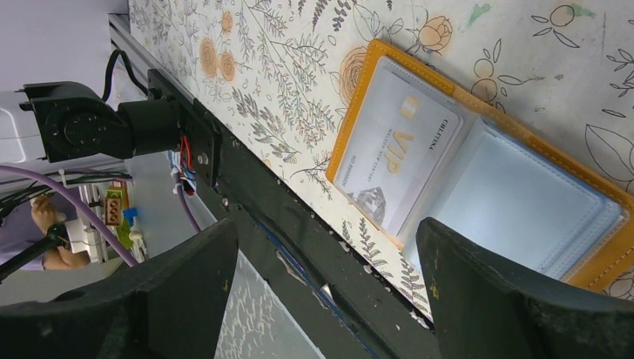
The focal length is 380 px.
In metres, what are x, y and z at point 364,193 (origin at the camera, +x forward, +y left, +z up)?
(0.235, -0.030, -0.009)

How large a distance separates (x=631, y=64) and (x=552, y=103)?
2.8 centimetres

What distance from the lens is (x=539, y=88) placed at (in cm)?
15.5

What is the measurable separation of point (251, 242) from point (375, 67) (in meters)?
0.245

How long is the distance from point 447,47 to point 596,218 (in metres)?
0.100

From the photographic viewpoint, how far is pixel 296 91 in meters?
0.283

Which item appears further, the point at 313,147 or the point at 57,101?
the point at 57,101

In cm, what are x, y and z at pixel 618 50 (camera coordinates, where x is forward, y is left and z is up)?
(13.2, -11.0, 4.7)

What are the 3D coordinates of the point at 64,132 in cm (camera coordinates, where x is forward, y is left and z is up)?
(36.4, 24.1, 4.5)

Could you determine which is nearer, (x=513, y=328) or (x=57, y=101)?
(x=513, y=328)

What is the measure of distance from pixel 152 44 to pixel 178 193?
202 millimetres

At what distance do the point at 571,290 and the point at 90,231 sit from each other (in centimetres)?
144.7

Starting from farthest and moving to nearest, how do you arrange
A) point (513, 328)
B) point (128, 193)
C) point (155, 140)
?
1. point (128, 193)
2. point (155, 140)
3. point (513, 328)

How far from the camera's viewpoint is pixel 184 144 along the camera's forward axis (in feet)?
1.478

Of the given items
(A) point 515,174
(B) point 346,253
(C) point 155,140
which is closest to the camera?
(A) point 515,174

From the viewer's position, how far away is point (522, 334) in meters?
0.067

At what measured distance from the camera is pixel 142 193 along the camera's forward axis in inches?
28.18

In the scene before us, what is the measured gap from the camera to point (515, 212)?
163mm

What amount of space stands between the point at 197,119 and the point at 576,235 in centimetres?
36.9

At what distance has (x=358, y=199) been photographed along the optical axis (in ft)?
0.792

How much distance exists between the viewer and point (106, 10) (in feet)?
2.072

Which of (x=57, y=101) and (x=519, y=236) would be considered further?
(x=57, y=101)

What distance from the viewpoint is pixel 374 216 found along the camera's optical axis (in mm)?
233
